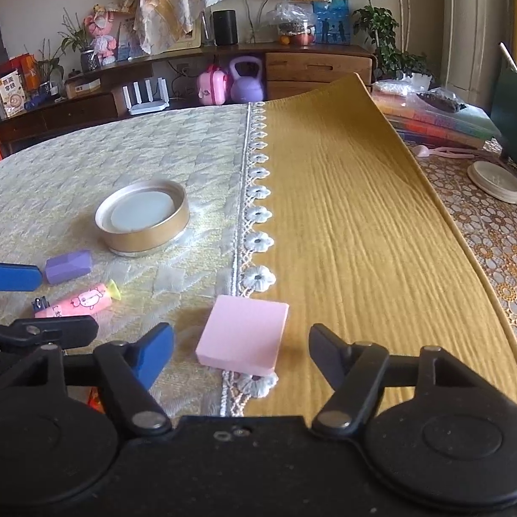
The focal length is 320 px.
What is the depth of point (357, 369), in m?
0.08
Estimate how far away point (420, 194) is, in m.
0.26
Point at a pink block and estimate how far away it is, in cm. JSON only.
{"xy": [241, 338], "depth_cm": 15.7}
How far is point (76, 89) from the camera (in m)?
1.48
